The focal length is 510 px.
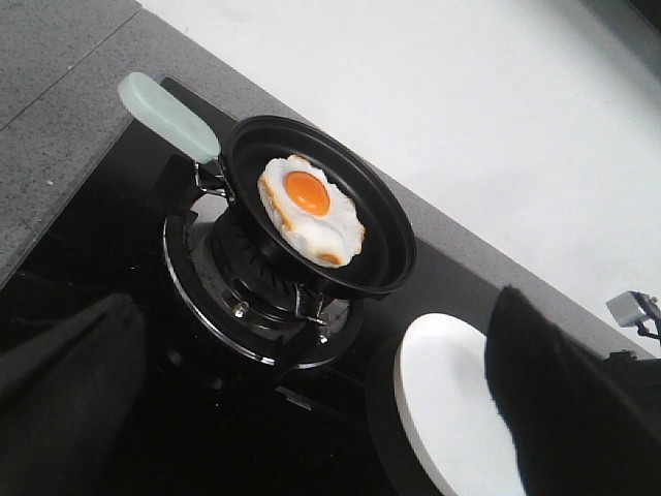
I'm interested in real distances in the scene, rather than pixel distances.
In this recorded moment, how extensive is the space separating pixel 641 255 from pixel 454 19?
44.9 centimetres

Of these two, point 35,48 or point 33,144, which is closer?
point 33,144

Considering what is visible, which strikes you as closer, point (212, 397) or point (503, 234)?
point (212, 397)

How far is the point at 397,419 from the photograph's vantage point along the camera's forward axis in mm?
397

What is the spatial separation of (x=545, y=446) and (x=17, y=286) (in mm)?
286

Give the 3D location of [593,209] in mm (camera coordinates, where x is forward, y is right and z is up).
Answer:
(681, 349, 21)

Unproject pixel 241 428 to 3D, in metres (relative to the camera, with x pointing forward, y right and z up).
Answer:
(0.308, -0.055, -0.123)

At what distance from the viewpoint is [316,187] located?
1.252 feet

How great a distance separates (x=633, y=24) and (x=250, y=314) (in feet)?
1.597

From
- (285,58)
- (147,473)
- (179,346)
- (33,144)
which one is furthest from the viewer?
(285,58)

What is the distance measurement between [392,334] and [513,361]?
1.236 feet

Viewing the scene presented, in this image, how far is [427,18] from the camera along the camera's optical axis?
0.537 m

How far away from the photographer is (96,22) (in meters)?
0.484

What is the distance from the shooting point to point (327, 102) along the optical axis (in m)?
0.609

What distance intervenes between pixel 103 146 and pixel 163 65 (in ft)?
0.503

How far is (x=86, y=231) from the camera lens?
0.329m

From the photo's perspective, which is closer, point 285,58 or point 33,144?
point 33,144

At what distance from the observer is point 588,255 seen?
735mm

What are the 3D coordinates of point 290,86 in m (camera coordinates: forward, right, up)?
(0.599, -0.048, 0.164)

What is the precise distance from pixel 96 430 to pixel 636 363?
0.477 m

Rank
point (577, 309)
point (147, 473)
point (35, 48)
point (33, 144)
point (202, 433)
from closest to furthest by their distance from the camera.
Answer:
1. point (147, 473)
2. point (202, 433)
3. point (33, 144)
4. point (35, 48)
5. point (577, 309)

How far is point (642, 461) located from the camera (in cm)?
6.7

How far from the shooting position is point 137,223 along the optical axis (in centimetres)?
35.9
